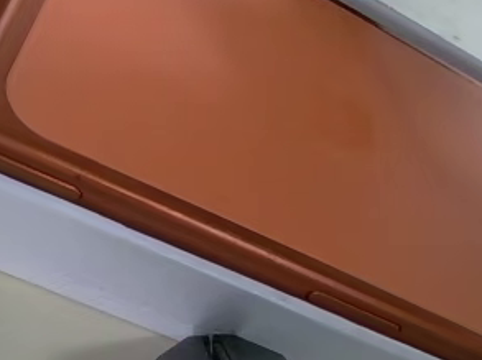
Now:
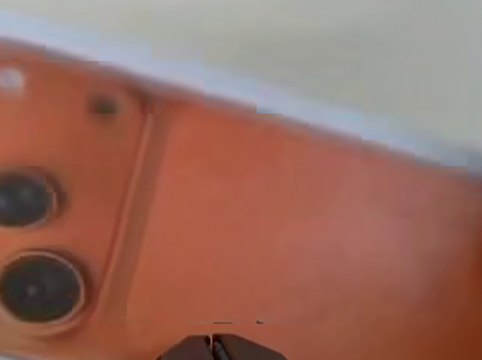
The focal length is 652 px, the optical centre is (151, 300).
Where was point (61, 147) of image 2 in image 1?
out of view
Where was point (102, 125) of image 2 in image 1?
out of view
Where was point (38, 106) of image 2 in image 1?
out of view
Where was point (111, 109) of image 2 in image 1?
out of view
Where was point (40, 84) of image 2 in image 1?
out of view
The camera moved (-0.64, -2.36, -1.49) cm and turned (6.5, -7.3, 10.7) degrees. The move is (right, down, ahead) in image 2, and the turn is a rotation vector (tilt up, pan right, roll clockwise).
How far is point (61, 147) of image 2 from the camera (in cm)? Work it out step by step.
In image 1: out of view, so can't triangulate
Depth by eye ≈ 11.8 cm
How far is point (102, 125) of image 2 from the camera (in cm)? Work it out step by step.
In image 1: out of view, so can't triangulate
Depth by eye ≈ 12.2 cm
